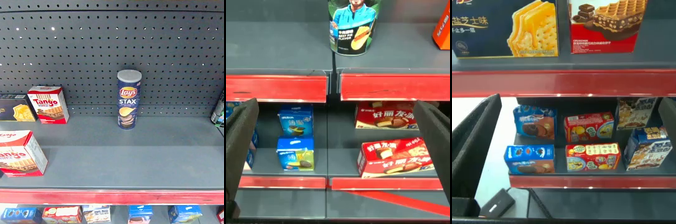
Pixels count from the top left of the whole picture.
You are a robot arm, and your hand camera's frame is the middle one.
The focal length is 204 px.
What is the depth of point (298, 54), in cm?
30.9
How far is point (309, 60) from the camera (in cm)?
30.2
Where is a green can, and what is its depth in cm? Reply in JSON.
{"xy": [354, 28], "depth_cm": 27.6}
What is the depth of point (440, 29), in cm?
31.0
